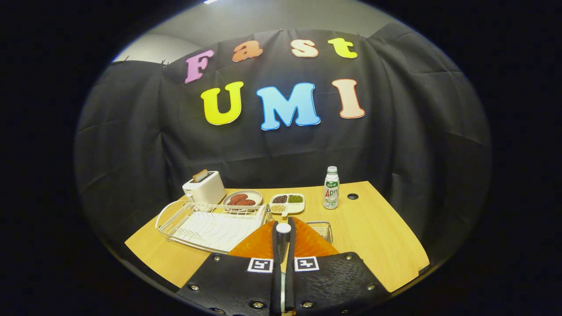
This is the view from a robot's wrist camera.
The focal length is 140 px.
[request] What's the distance from my viewpoint to the bottle at (331, 188) in centimetres? Reply in plain English.
[reply] Approximately 50.4 cm.
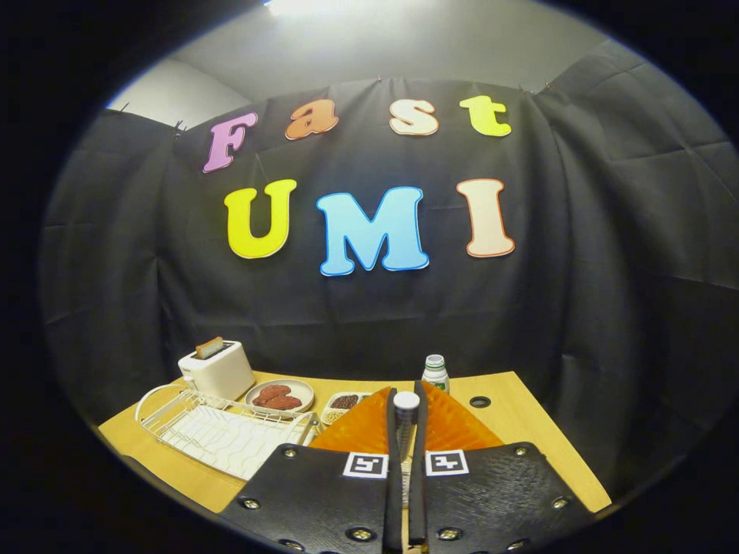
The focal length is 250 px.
[request] What's the distance from my viewpoint to the surface at (588, 284) in centimetres? Reply in plain English.
[reply] Approximately 55.6 cm.
